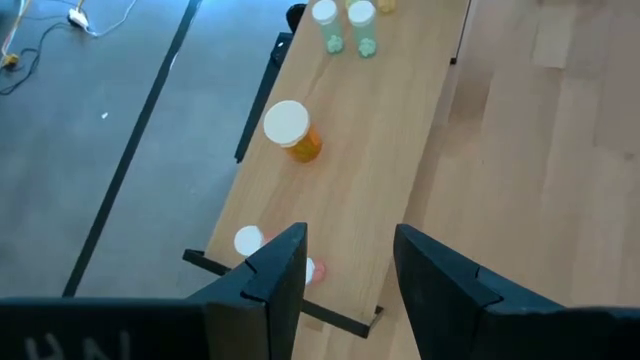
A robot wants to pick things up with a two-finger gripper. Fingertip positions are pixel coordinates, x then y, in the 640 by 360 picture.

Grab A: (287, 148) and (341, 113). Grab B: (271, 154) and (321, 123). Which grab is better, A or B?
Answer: B

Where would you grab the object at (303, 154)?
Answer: [[267, 152], [320, 117]]

